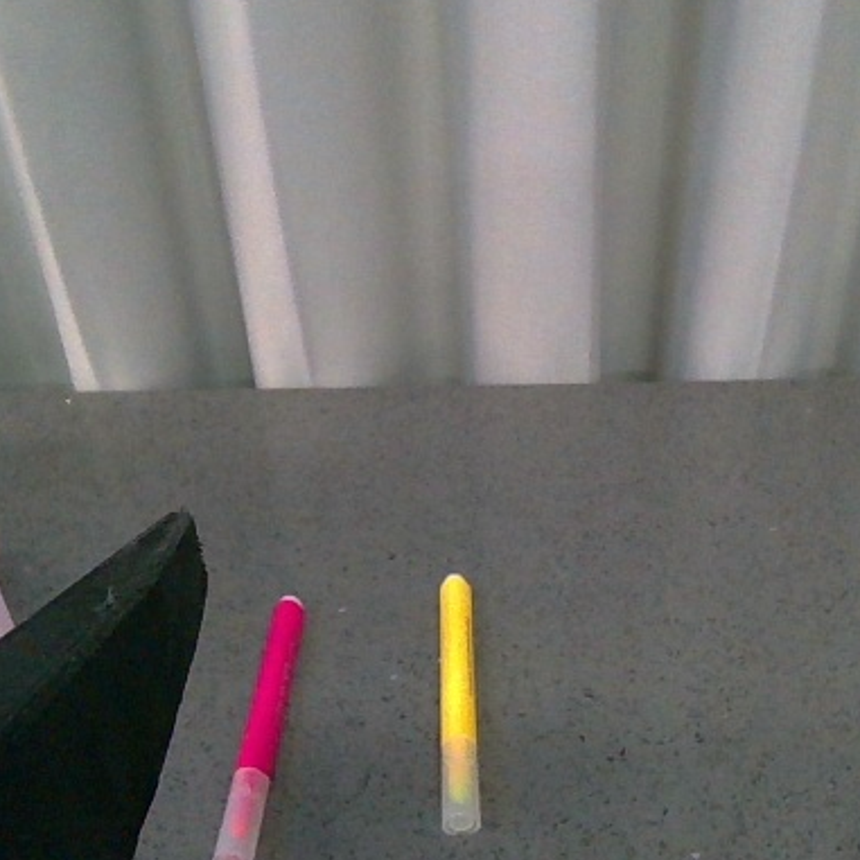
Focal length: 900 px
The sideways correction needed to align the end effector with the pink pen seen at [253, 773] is one hundred three millimetres to the left.
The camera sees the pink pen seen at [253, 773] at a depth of three hundred sixty-eight millimetres.
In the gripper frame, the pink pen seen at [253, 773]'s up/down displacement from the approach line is two hundred sixty-eight millimetres down.
